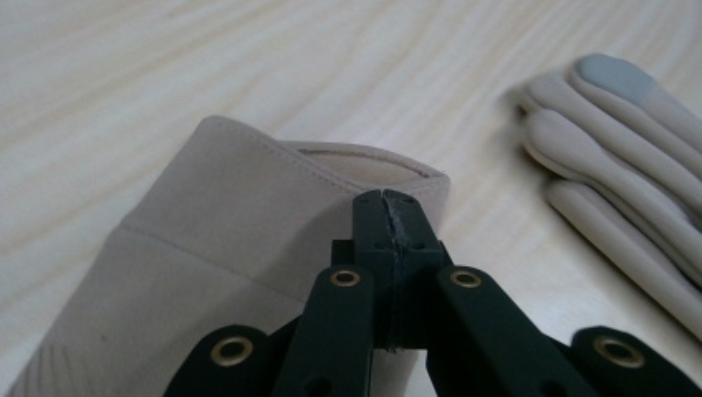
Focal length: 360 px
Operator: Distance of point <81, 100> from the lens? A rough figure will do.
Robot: ~12cm
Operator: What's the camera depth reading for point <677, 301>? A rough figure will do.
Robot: ~12cm
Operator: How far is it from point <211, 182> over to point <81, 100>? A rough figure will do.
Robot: ~7cm
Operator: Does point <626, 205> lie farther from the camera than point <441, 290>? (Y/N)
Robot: Y
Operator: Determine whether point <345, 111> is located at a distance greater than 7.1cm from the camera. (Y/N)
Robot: Y
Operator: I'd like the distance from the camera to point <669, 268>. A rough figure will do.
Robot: ~12cm
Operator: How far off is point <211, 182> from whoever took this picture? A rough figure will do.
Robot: ~10cm
